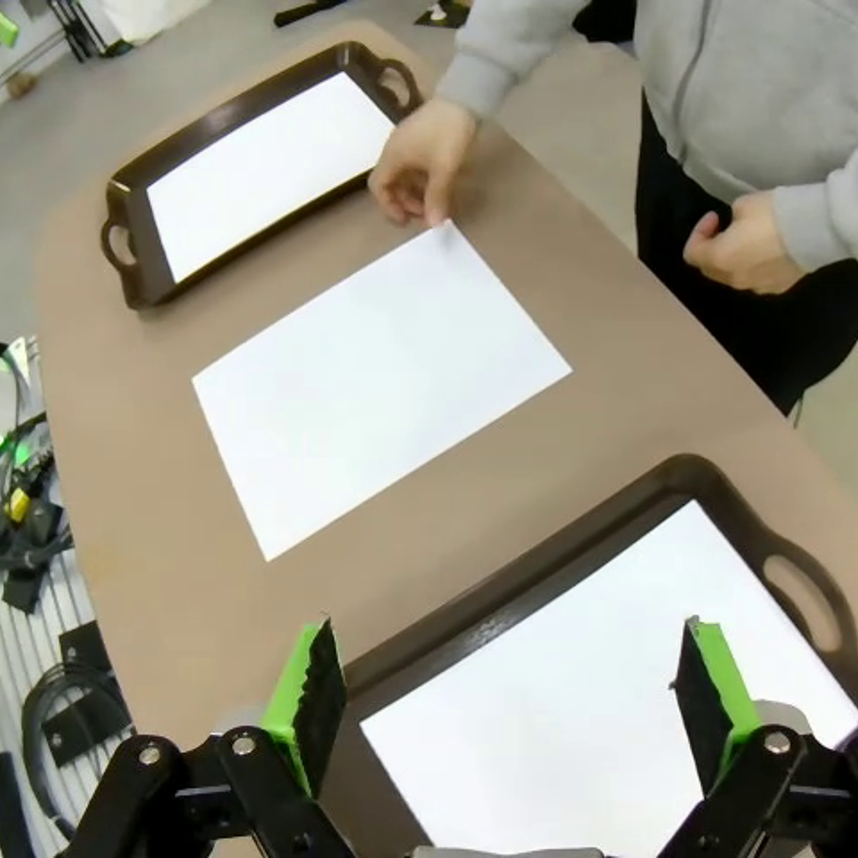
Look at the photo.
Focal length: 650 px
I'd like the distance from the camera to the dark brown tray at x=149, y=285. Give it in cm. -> around 62.4cm
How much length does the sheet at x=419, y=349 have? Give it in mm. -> around 295mm
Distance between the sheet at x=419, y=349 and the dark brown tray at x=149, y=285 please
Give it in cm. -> around 34.3cm
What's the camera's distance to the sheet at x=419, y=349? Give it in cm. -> around 55.3cm
